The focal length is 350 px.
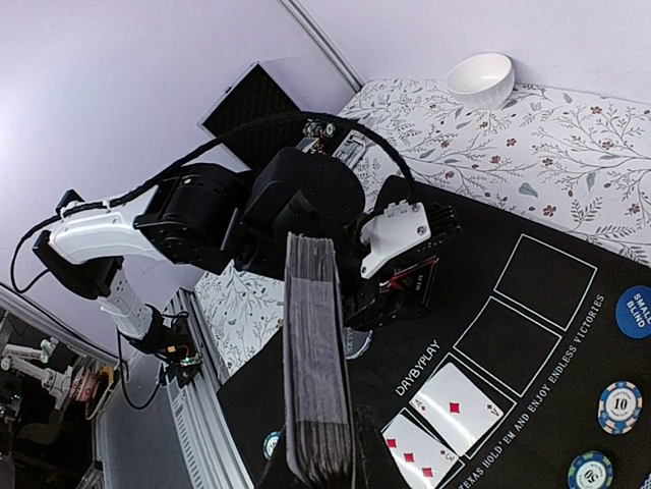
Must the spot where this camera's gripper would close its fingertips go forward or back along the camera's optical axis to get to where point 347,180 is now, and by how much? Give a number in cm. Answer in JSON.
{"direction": "forward", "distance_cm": 15.3}

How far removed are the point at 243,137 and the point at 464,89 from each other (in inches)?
19.28

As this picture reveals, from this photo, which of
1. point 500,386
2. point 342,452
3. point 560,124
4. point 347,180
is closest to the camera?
point 342,452

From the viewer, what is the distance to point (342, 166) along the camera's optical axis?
25.0cm

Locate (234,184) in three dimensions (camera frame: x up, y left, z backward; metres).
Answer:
(0.049, 0.078, -0.282)

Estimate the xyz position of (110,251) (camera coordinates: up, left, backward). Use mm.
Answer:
(-9, 222, -308)

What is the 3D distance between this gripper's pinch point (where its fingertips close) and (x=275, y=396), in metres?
0.41

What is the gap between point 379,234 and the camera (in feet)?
1.00

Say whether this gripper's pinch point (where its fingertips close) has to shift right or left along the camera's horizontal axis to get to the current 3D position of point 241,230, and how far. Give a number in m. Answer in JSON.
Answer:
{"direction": "left", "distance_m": 0.065}

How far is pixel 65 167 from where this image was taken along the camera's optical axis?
61.9 centimetres

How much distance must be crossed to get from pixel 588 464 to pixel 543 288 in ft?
0.59

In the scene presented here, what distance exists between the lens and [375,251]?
0.30m

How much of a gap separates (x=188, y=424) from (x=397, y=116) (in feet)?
2.37

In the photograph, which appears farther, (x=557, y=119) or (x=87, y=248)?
(x=557, y=119)

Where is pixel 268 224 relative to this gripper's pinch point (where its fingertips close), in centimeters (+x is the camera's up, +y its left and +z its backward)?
(6.5, 4.5, -15.7)

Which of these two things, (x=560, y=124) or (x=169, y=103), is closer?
(x=560, y=124)

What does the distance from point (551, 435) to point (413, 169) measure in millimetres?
436

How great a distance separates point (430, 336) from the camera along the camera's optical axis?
370 millimetres

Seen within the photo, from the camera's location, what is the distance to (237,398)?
19.31 inches

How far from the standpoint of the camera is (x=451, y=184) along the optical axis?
479mm

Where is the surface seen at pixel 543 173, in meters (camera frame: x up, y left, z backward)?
(0.089, -0.280, -0.384)

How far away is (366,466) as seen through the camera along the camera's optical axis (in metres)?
0.06

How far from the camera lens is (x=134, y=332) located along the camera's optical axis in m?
0.55

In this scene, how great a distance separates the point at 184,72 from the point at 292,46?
0.912 ft

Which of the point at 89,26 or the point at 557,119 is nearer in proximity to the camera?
the point at 557,119

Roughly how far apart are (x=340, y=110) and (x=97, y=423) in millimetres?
1186

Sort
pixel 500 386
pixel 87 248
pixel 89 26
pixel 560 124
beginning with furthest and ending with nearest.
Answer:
pixel 89 26, pixel 560 124, pixel 87 248, pixel 500 386
